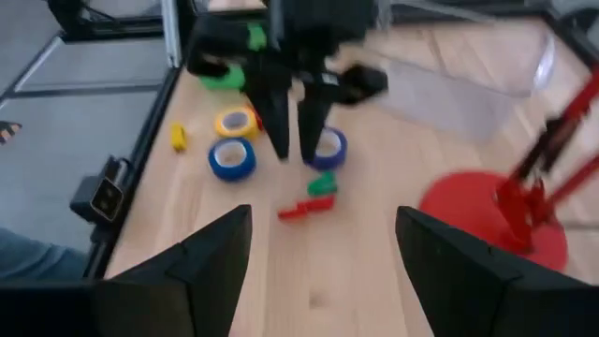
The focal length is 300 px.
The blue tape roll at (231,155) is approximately 60 millimeters in width.
